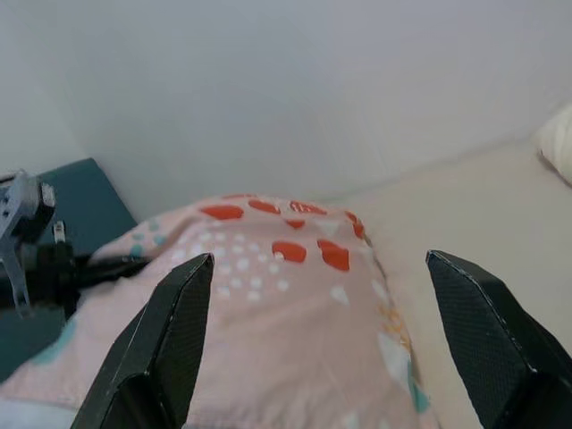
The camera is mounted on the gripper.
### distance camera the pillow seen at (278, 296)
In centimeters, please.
The camera is 38.2 cm from the pillow seen at (278, 296).

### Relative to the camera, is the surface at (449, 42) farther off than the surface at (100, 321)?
yes

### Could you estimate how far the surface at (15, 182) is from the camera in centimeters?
I'd say 27.6 cm.

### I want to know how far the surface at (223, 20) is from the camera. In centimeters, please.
Roughly 88.5 cm.

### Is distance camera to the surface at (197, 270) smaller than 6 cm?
no

